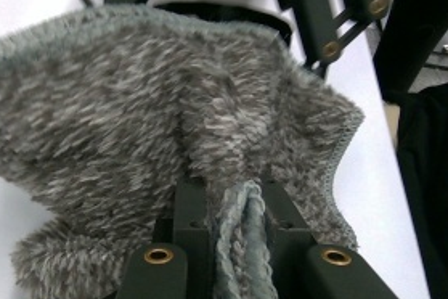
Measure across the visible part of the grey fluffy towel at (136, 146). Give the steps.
Actual span: about 10.6 cm
Opposite edges: (4, 177), (345, 99)
Span in pixels = sqrt((345 - 4)^2 + (177 - 99)^2) = 350 px
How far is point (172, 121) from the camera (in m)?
0.10
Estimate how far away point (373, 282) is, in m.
0.06
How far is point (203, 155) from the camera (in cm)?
9.4
